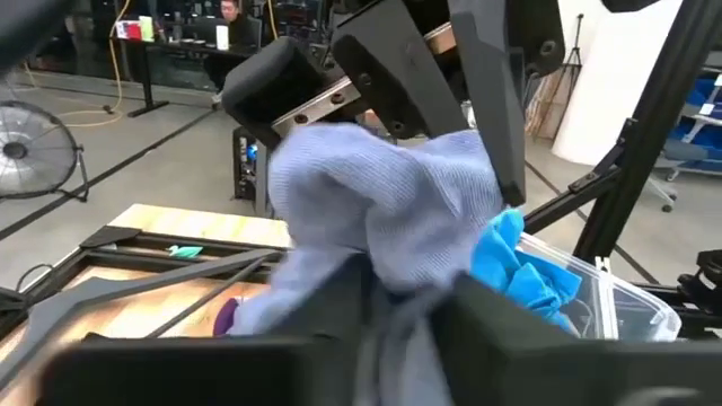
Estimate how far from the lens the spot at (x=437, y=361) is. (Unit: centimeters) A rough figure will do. about 9 cm
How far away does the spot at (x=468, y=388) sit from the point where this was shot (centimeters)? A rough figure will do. about 7 cm
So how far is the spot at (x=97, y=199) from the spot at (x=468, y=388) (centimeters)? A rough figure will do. about 286 cm
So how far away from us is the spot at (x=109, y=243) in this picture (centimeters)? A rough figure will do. about 56 cm
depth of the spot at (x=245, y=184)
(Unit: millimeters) about 2472 mm
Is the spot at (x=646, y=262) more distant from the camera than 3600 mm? no
